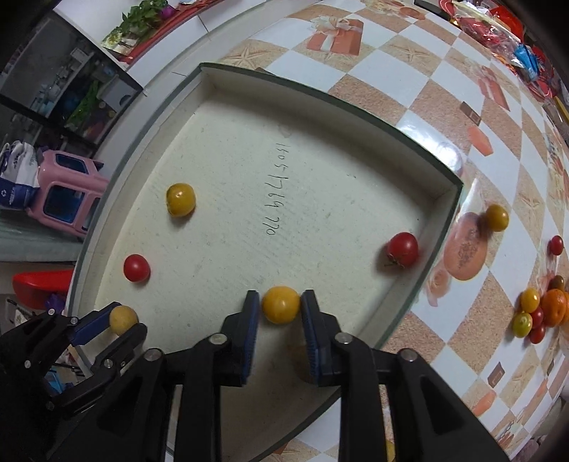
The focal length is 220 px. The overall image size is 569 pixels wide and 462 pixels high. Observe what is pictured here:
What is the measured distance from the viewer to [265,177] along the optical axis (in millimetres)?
138

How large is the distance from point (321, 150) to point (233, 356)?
0.128 meters

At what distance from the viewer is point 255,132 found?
0.143 meters

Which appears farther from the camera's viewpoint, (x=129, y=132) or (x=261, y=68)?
(x=129, y=132)

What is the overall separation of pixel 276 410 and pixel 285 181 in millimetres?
162

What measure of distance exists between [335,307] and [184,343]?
0.363 feet

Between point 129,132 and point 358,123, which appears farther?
point 129,132

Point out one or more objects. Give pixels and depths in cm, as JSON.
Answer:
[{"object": "round yellow cherry tomato", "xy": [280, 304], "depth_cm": 11.1}]

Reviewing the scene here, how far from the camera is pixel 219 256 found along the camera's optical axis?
13.9 centimetres

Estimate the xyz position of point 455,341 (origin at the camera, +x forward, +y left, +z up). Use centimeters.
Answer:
(10.8, -12.8, -7.2)

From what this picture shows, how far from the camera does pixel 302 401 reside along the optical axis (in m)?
0.122

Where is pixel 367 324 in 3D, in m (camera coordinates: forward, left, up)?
(0.120, -0.054, -0.050)

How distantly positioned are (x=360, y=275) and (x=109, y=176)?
1.327 metres

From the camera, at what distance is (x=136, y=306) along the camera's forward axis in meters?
0.149

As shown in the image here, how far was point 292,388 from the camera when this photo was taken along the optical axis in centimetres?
12.5

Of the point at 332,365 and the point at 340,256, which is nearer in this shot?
the point at 332,365

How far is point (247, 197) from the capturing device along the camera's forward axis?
139mm

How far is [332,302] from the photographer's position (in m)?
0.126
